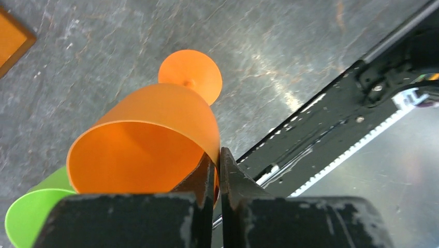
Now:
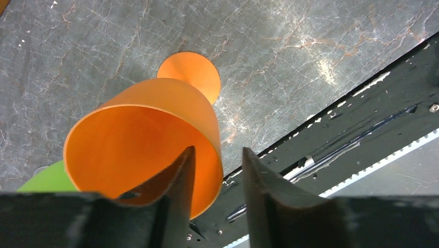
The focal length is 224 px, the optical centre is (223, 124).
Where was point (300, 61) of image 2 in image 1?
[259, 86]
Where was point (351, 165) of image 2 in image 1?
[308, 169]
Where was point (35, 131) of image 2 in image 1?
[36, 150]
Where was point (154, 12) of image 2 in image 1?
[149, 51]
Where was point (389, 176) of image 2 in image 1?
[339, 177]
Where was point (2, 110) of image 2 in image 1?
[7, 132]
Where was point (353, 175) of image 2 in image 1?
[311, 178]
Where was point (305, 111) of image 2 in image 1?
[267, 125]
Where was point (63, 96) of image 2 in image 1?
[66, 118]
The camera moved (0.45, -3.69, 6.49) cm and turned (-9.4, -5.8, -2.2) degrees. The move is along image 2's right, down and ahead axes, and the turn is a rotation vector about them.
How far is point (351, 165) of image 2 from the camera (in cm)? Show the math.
In image 1: (308, 169)
Lens distortion: small
With the camera's turn undone = (308, 169) rotated by (9.4, 5.8, 2.2) degrees = (332, 137)
Disparity in y = 137 − 165 = -28 px
Pixels from centre = 137 − 124 = 13 px
Depth = (focal length × move down − pixels from centre × move ahead) ÷ disparity = (224 × (-3.69) − 13 × 6.49) ÷ (-28) = (-826.56 − 84.37) ÷ (-28) = -910.93 ÷ (-28) = 32.5 cm
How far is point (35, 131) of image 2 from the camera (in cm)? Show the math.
In image 1: (36, 150)
Lens distortion: small
With the camera's turn undone = (36, 150) rotated by (9.4, 5.8, 2.2) degrees = (72, 106)
Disparity in x = 72 − 35 = 37 px
Pixels from centre = 72 − 223 = -151 px
Depth = (focal length × move right − pixels from centre × move ahead) ÷ disparity = (224 × 0.45 − (-151) × 6.49) ÷ 37 = (100.8 − (-979.99)) ÷ 37 = 1080.79 ÷ 37 = 29.2 cm
